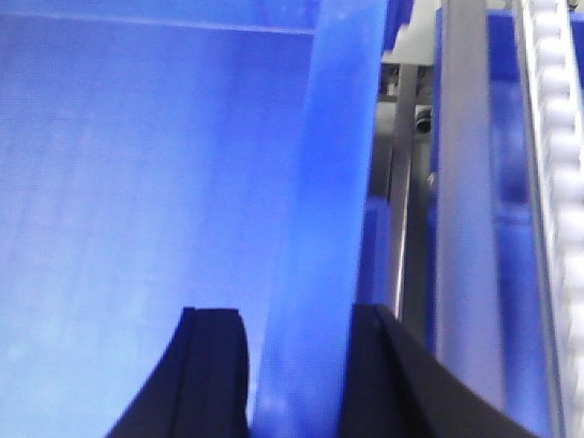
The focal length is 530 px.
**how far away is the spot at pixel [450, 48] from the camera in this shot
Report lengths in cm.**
44.5

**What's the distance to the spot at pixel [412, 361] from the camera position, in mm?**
92

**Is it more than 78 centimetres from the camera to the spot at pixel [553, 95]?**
Nope.

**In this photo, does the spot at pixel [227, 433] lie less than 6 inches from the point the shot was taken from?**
Yep.

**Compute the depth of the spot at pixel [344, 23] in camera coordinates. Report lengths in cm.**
15.8

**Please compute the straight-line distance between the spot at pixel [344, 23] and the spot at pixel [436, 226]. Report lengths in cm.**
23.3

